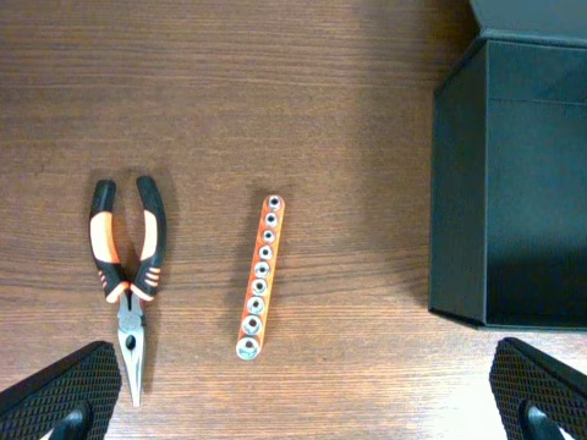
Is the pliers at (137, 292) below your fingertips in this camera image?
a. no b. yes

a

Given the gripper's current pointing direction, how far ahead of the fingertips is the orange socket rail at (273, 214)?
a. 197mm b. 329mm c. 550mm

a

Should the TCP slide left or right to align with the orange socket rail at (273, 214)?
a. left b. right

a

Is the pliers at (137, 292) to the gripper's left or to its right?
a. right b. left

b

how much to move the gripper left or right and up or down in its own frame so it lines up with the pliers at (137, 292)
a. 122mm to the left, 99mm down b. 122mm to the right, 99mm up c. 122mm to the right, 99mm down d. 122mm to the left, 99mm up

a

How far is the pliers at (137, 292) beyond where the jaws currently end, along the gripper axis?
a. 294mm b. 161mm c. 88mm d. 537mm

b

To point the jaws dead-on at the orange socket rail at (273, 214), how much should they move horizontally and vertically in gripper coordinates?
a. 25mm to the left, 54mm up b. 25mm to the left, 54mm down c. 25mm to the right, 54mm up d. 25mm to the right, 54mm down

b

